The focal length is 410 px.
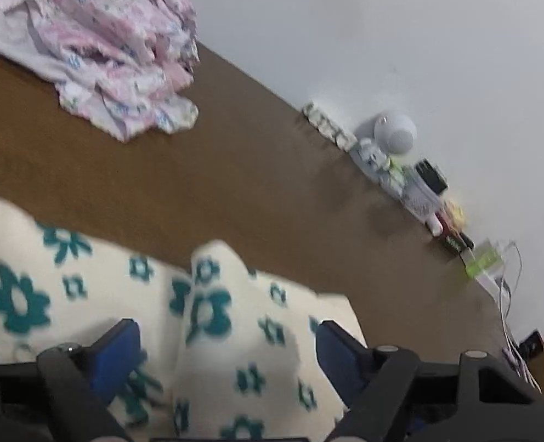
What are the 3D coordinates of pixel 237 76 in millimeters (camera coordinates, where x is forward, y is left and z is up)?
(591, 49, 220)

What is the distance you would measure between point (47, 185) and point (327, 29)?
0.571m

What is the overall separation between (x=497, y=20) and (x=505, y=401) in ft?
2.661

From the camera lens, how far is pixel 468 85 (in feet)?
2.390

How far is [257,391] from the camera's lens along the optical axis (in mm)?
141

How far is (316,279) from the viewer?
33.9cm

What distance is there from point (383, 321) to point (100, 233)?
0.927ft

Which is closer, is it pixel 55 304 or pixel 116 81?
pixel 55 304

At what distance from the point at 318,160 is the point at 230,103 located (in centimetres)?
16.1

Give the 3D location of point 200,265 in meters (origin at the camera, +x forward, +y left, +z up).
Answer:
(0.178, 0.032, -0.020)

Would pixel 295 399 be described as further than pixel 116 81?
No

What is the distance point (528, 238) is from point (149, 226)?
1.215m

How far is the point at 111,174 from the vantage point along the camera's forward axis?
242 millimetres

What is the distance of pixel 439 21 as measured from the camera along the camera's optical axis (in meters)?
0.635

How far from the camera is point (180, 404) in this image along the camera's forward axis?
13.9 centimetres

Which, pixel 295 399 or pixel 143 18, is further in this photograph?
pixel 143 18

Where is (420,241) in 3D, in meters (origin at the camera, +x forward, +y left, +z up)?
(0.719, -0.275, -0.037)

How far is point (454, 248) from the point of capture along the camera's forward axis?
88.6 centimetres

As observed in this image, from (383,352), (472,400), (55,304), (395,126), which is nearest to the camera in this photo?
(472,400)

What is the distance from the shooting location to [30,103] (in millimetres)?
227

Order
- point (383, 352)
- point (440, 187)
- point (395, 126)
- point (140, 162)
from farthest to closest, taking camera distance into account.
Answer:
point (440, 187), point (395, 126), point (140, 162), point (383, 352)

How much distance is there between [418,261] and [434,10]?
44.4 cm

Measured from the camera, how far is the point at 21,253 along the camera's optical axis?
0.463 ft
